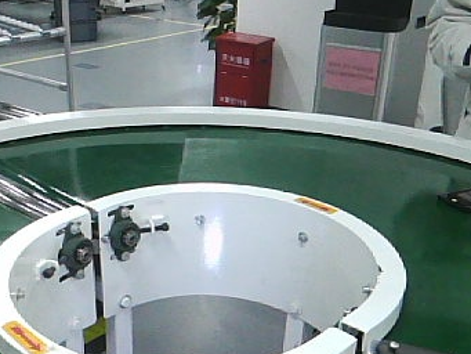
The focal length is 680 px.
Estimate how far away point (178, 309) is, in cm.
235.6
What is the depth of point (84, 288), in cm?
123.5
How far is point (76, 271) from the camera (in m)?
1.187
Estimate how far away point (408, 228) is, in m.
1.227
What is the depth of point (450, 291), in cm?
103.9
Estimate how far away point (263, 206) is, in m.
1.256
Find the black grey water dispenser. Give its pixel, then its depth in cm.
(373, 56), 328.4 cm
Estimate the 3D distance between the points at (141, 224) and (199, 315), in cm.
116.9
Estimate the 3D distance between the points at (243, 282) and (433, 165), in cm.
58.7
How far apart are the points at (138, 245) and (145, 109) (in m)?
0.601
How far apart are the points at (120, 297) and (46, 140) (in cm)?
56.9
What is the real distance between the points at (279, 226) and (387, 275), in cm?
29.5
